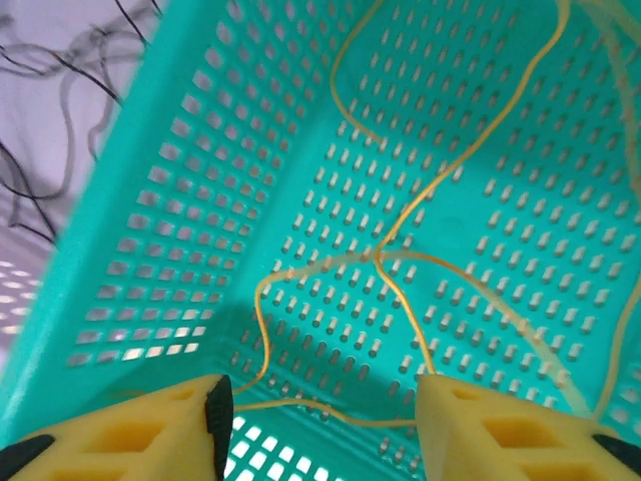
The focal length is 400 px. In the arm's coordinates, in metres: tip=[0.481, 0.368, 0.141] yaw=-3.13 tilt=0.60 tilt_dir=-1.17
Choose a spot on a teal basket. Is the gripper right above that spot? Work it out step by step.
Teal basket: pixel (234, 175)
Where the gripper would land: (380, 330)
Offset right in the image: about -0.065 m
Offset up in the image: about 0.080 m
Image right, in the arm's axes = (cos(yaw), sin(yaw)) = (cos(-3.13), sin(-3.13)) = (-1.000, -0.012)
Image up, in the arm's axes = (-sin(yaw), cos(yaw)) = (0.012, -1.000)
Move = offset right * image right + offset up * image up = -0.065 * (-1.000, -0.012) + 0.080 * (0.012, -1.000) = (0.066, -0.079) m
New position = tip + move = (0.481, 0.368) + (0.066, -0.079) = (0.547, 0.289) m
Length of the move = sqrt(0.066^2 + (-0.079)^2) = 0.103 m
Lined up (within 0.02 m)? 0.103 >= 0.02, so no
